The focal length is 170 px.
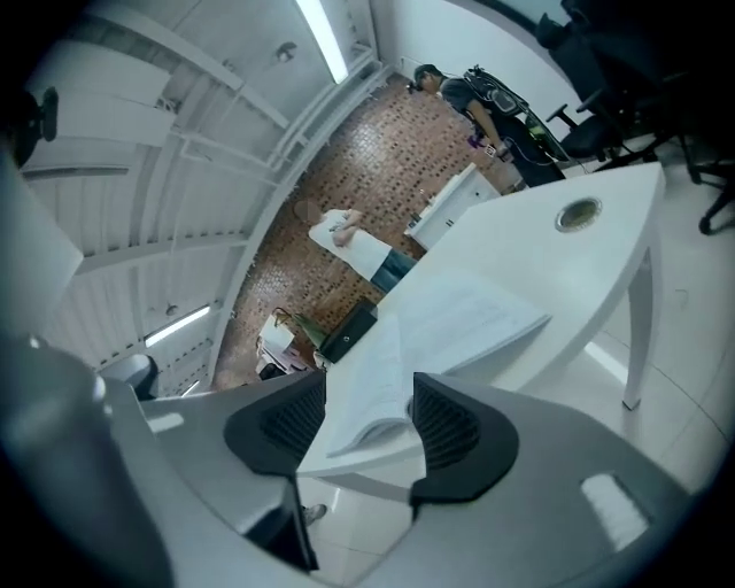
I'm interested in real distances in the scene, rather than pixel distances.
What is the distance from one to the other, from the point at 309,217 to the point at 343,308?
56.15 inches

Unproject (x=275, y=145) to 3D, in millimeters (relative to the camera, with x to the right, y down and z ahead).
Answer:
(-1199, -1826, 1704)

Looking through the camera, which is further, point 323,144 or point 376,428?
point 323,144

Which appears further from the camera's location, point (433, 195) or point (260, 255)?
point (260, 255)

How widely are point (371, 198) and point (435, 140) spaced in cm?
111.5

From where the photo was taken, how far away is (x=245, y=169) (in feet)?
5.26

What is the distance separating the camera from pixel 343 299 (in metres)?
2.48

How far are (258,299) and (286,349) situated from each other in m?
1.00

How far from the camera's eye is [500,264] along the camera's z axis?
0.22m

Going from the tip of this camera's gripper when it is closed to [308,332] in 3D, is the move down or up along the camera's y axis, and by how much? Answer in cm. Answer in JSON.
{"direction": "down", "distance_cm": 55.4}

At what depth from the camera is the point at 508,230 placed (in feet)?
0.84

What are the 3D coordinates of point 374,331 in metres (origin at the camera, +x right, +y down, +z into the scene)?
(0.020, 0.130, 0.492)

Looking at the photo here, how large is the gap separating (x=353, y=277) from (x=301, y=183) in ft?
4.90

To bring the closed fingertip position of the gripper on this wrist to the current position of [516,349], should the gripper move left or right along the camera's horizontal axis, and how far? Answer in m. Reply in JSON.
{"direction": "right", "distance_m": 0.141}

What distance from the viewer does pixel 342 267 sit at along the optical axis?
2337 millimetres

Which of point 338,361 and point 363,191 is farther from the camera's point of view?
point 363,191

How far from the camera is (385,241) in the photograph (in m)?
2.15

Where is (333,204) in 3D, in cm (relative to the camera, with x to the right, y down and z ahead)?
(-44.6, -106.2, 210.7)

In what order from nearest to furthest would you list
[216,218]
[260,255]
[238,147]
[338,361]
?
1. [338,361]
2. [238,147]
3. [216,218]
4. [260,255]

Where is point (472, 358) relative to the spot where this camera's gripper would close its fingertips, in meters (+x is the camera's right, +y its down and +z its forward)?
(0.112, 0.020, 0.044)

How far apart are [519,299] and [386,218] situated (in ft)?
6.88

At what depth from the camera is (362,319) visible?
541mm

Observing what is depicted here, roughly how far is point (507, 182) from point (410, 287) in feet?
7.94

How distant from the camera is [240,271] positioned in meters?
2.58

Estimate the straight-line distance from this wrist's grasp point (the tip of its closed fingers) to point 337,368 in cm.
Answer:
48.2

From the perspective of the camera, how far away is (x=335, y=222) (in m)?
1.46

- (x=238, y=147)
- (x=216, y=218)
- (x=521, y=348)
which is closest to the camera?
(x=521, y=348)
